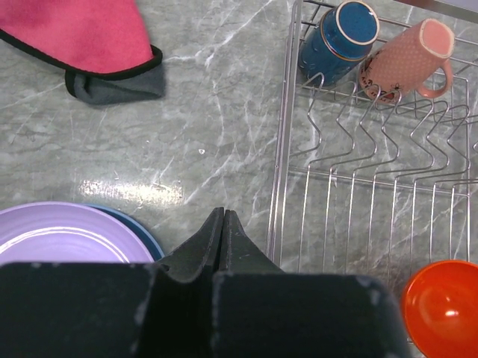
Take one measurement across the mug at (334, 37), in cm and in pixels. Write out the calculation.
Physical size ≈ 6.0 cm
Edges: (319, 22), (359, 62)
Apparent size = sqrt((359 - 319)^2 + (62 - 22)^2) = 57 px
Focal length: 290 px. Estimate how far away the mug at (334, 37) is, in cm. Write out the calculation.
Distance from the camera = focal length * physical size / apparent size = 290 * 6.0 / 57 = 30.5 cm
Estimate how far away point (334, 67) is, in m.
0.321
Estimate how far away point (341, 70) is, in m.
0.324
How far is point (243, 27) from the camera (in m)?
0.388
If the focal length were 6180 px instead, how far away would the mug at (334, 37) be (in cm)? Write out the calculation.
Distance from the camera = focal length * physical size / apparent size = 6180 * 6.0 / 57 = 650.5 cm
